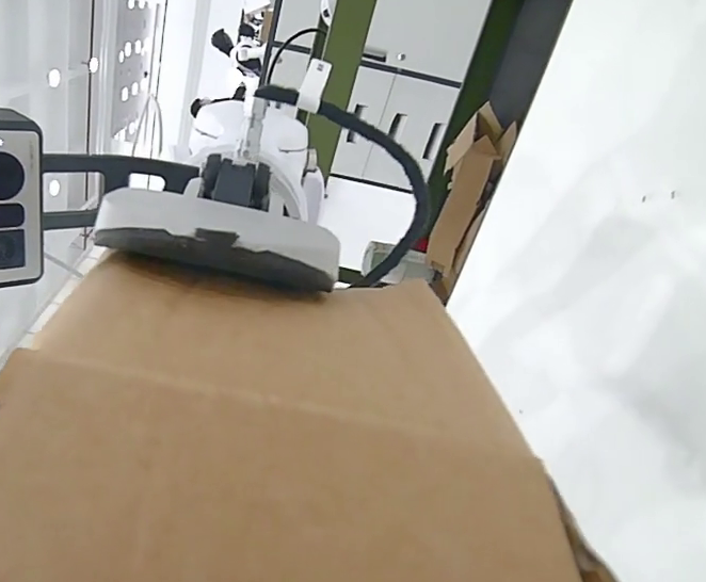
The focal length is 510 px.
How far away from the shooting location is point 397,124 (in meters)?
1.81

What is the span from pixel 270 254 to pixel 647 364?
11.62 inches

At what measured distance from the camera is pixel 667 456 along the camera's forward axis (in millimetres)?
302

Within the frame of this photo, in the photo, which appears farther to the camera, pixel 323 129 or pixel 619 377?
pixel 323 129

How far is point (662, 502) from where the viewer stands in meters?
0.30

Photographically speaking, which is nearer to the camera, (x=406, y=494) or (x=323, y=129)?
(x=406, y=494)

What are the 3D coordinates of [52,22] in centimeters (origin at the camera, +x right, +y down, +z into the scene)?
(-320.6, -295.2, 521.4)

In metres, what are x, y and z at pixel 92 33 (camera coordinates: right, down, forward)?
(-3.108, -3.141, 5.915)

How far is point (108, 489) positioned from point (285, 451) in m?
0.02

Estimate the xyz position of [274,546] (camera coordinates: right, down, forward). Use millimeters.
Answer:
(-9, 30, 56)

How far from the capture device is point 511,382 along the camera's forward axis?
18.25 inches

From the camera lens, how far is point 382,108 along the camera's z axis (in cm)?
180.1

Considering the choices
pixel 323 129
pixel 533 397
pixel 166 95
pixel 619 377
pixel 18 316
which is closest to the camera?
pixel 619 377

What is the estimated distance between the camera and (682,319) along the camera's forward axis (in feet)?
1.05

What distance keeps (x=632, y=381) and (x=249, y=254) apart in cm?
30.5

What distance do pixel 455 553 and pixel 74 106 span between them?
22.978 ft

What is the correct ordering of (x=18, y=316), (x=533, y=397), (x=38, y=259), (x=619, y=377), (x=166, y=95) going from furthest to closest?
(x=166, y=95)
(x=18, y=316)
(x=533, y=397)
(x=619, y=377)
(x=38, y=259)

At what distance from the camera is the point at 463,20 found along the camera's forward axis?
132.1 cm

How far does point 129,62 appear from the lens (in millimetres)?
6091

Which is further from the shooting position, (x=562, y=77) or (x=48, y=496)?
(x=562, y=77)

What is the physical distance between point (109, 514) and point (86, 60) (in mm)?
7207

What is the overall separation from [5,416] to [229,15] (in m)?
6.72

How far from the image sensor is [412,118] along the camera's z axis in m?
1.81
